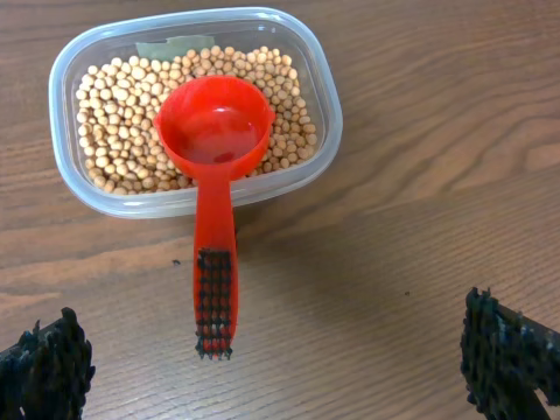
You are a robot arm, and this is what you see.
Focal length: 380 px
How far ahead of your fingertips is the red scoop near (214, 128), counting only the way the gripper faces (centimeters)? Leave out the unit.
16.5
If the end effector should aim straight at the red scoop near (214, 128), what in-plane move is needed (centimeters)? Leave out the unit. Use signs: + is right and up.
[-3.3, +1.8]
